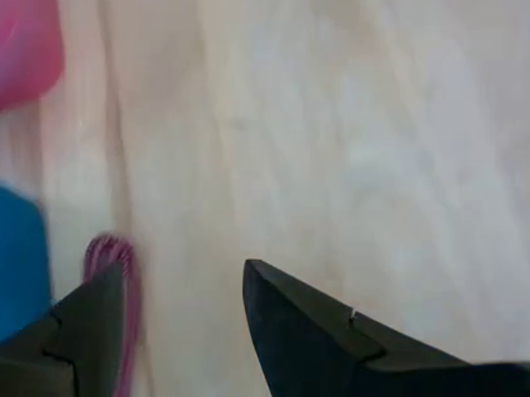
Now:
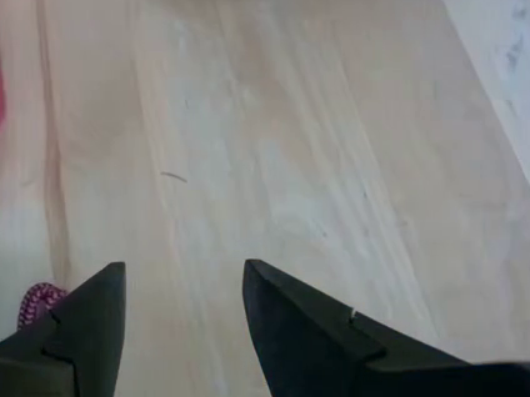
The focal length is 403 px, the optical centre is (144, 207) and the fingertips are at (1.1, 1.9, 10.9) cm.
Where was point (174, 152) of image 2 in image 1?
[239, 99]
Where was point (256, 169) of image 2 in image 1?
[332, 112]
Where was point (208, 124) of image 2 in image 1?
[277, 65]
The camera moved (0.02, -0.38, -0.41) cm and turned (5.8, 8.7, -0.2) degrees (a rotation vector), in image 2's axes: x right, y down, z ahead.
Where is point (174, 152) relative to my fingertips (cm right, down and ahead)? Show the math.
Match in image 1: (239, 99)
Lens distortion: small
Corrected for the turn = (239, 99) rotated by (-5.8, -8.7, 0.2) degrees = (175, 144)
Shift in y = 144 - 152 = -8 px, too small to triangulate
Estimated depth ≈ 19.2 cm
Right of the camera = (x - centre x) × depth / focal length = (174 - 144) × 19.2 / 403 = 1.4 cm
Down from the camera = (y - centre y) × depth / focal length = (152 - 207) × 19.2 / 403 = -2.6 cm
Offset = (right, down, depth) - fingertips = (1.4, -2.6, 19.2) - (1.1, 1.9, 10.9) = (0.3, -4.5, 8.3) cm
If I closed now, would that point be between the fingertips? no
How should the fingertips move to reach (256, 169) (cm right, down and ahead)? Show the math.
Match in image 1: (332, 112)
Lens distortion: small
Corrected for the turn = (332, 112) rotated by (-5.8, -8.7, 0.2) degrees = (260, 159)
Shift in y = 159 - 169 = -10 px
Pixels from centre = 159 - 207 = -48 px
Depth = (focal length × move down - pixels from centre × move ahead) / shift = (403 × (-0.38) - (-48) × (-0.41)) / (-10) = (-153.14 - 19.68) / (-10) = -172.82 / (-10) = 17.3 cm
Right of the camera = (x - centre x) × depth / focal length = (256 - 144) × 17.3 / 403 = 4.8 cm
Down from the camera = (y - centre y) × depth / focal length = (169 - 207) × 17.3 / 403 = -1.6 cm
Offset = (right, down, depth) - fingertips = (4.8, -1.6, 17.3) - (1.1, 1.9, 10.9) = (3.7, -3.5, 6.4) cm
If I closed now, would that point be between the fingertips? no
